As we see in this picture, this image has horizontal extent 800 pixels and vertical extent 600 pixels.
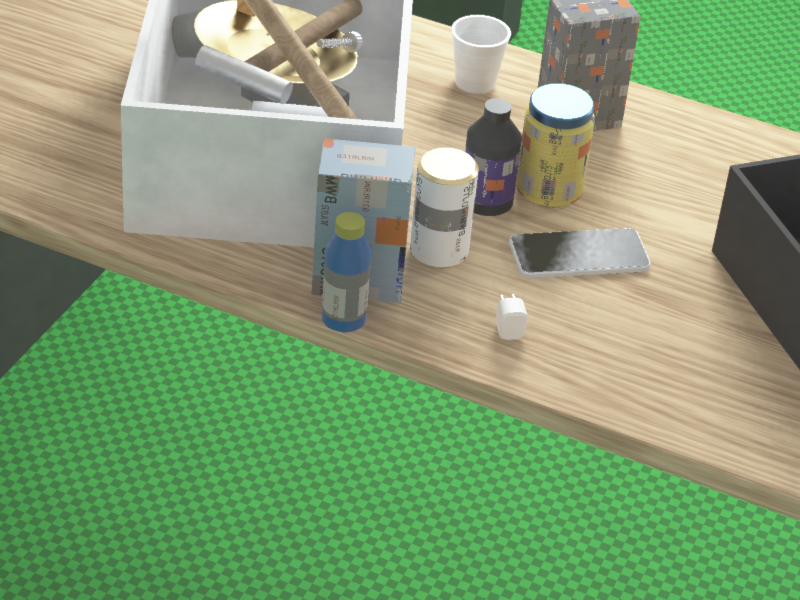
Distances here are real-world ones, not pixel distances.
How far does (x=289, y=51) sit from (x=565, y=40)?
1.115 feet

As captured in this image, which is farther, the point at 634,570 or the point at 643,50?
the point at 643,50

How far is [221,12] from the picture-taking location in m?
2.347

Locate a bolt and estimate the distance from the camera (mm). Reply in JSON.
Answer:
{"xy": [344, 42], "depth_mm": 2313}

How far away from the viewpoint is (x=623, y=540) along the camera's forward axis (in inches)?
109.51

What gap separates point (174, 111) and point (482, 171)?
1.193 ft

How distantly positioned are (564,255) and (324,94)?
0.322m

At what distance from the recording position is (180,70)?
2460 millimetres

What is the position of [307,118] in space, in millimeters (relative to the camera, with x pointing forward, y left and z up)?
(2106, 98, 193)

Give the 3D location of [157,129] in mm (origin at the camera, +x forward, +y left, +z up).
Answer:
(2119, 259, 182)

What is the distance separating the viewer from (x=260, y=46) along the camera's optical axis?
232.6 cm

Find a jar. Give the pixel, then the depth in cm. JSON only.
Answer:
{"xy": [555, 145], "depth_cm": 223.6}

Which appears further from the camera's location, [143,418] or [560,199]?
[143,418]

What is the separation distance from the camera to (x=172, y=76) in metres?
2.448

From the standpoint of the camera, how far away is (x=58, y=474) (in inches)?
110.39

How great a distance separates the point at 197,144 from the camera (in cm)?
212.9

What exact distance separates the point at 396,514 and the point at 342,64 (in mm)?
748

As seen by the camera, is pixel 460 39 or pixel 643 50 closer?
pixel 460 39

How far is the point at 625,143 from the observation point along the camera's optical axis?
2.410 metres
